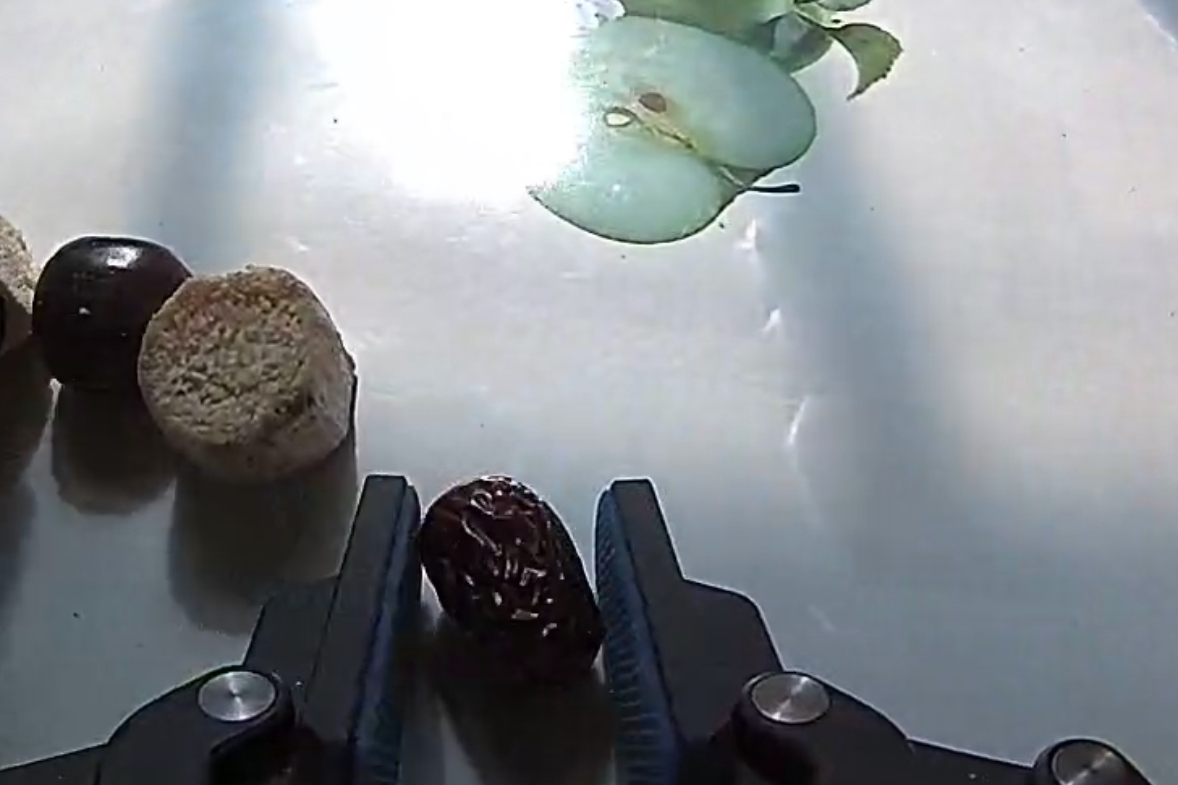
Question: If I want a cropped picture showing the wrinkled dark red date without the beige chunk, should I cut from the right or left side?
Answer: Left

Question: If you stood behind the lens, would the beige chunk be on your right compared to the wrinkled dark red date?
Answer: No

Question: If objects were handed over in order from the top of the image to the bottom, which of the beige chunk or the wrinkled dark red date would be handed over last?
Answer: The wrinkled dark red date

